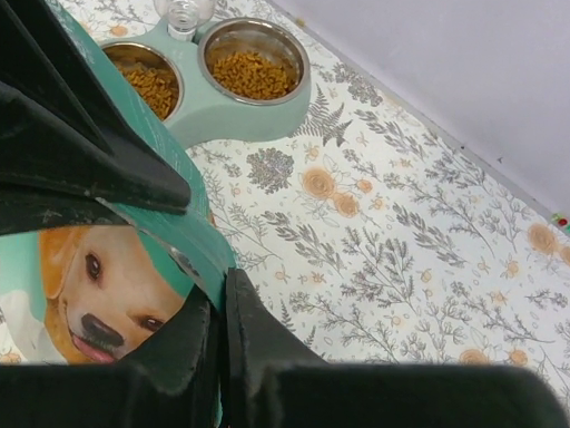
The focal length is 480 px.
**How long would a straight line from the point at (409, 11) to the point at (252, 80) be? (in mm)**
Best guess: 208 millimeters.

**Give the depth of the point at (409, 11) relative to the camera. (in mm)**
The depth is 606 millimeters.

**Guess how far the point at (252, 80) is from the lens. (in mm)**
I'd estimate 587 millimeters.

